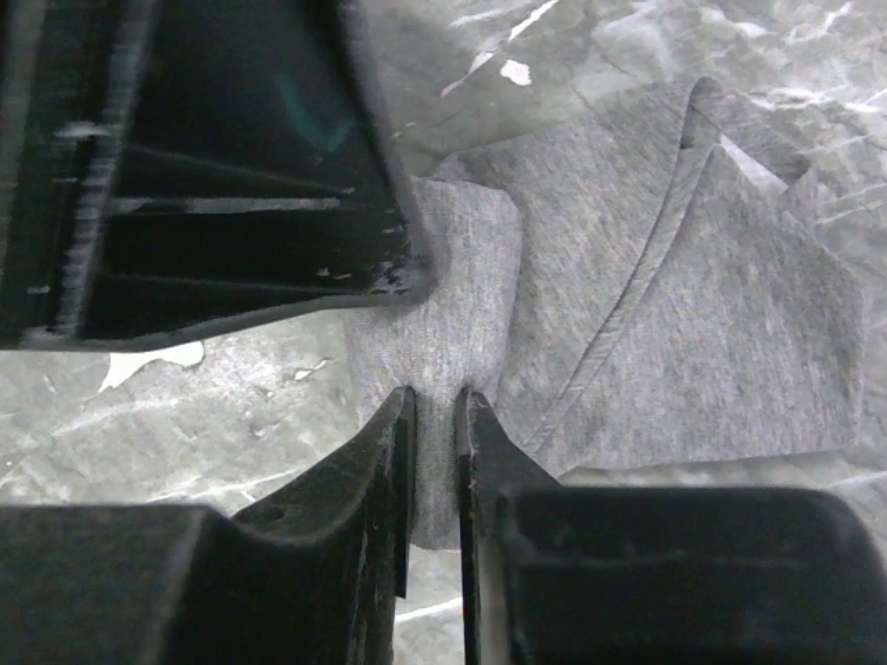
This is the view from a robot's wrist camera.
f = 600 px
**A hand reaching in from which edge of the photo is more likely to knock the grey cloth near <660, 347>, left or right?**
right

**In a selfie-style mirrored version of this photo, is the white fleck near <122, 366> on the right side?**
yes

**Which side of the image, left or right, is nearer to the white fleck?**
left

